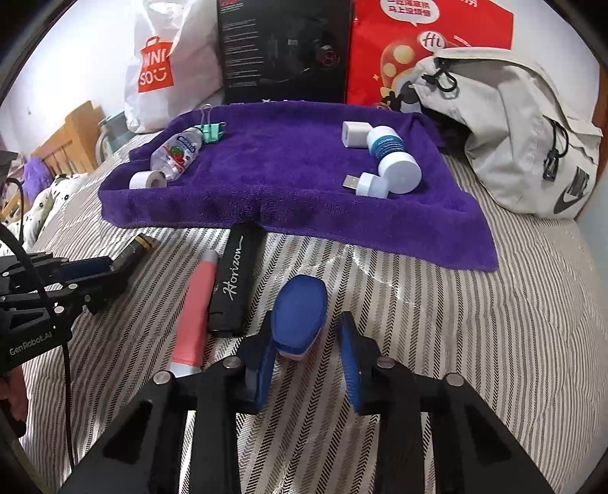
Tell me how long the blue oval case near 300,304 is, end to end. Use cm.
approximately 3.7 centimetres

Would you mind estimating how wide the blue oval case near 300,304 is in cm?
approximately 2.3 centimetres

The blue oval case near 300,304 is how far from the camera in cm?
approximately 10.1 centimetres

